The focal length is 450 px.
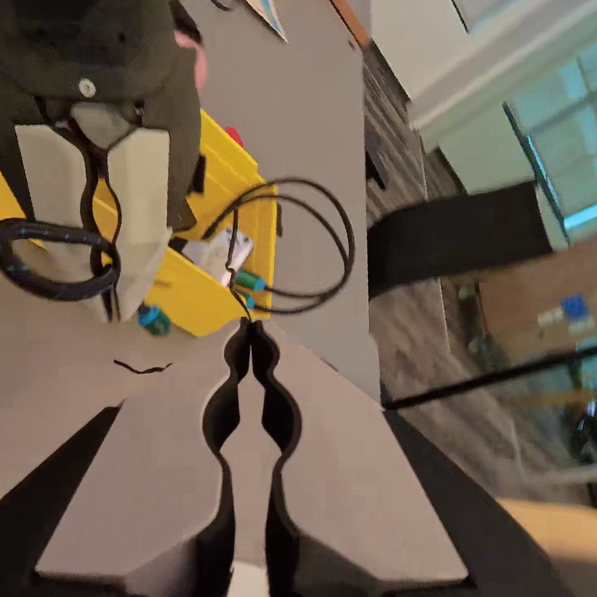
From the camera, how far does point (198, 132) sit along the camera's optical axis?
207 millimetres

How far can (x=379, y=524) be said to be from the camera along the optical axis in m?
0.07

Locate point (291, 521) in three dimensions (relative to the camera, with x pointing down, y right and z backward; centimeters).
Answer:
(3.6, -0.1, -6.7)

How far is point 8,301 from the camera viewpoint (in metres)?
0.36

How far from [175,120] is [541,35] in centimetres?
540.3

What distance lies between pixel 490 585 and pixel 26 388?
37.4cm

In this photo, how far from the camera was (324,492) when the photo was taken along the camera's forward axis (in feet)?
0.24

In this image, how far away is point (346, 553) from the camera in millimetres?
63

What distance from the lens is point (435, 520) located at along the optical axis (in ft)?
0.23

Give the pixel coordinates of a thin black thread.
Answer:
(237, 291)

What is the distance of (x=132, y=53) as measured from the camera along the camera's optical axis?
0.624ft

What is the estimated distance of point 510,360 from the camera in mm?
4052

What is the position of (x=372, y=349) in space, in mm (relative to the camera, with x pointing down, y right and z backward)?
(109, 139, -891)
